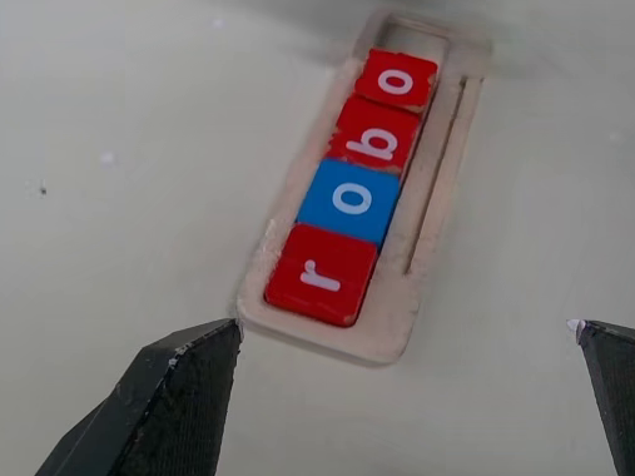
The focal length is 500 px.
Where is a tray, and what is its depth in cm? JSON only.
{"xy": [330, 335], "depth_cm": 16.5}
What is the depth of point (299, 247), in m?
0.171
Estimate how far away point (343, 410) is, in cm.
15.8
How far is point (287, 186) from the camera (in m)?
0.190
